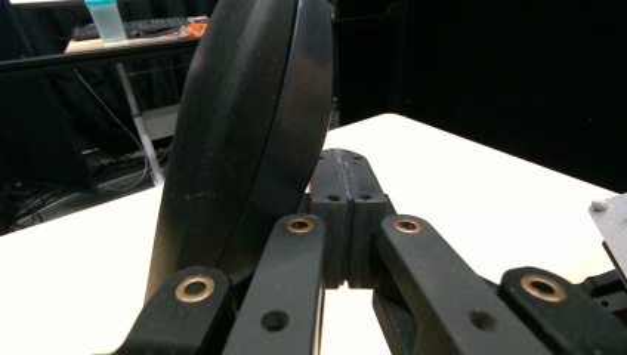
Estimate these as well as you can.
Q: Depth estimate for the pale blue bottle at column 107, row 22, please. Round it. Answer in a sentence.
A: The pale blue bottle at column 107, row 22 has a depth from the camera of 1.10 metres.
Q: distance camera the surface at column 439, row 195
Round it. Answer in a sentence.
A: In camera coordinates, the surface at column 439, row 195 has a depth of 0.41 metres.
Q: Check: the surface at column 475, row 99 nearer than 0.5 metres to camera? Answer yes or no.
A: No
